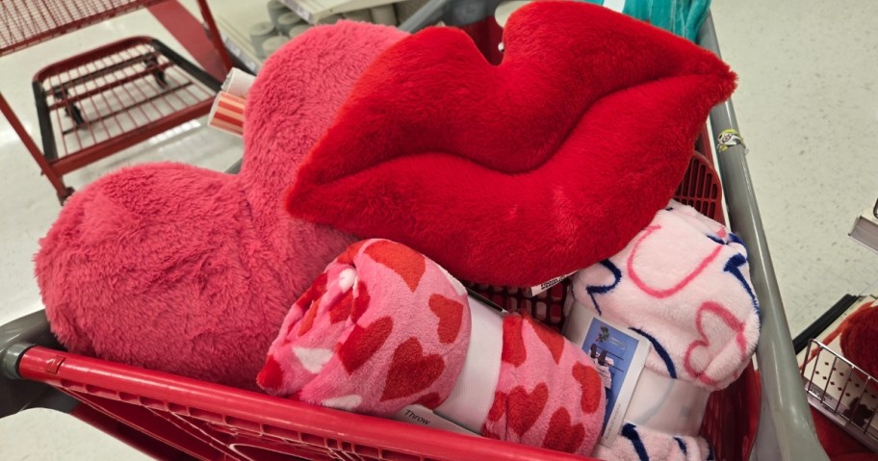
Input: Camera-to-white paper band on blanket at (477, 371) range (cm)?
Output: 74.5 centimetres, roughly.
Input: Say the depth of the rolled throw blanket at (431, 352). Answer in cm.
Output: It's roughly 70.3 centimetres from the lens.
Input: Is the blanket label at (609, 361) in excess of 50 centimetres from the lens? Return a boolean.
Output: true
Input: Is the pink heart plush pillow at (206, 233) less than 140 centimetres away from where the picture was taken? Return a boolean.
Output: true
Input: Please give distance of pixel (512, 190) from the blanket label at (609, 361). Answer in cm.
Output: It's about 19.3 centimetres.
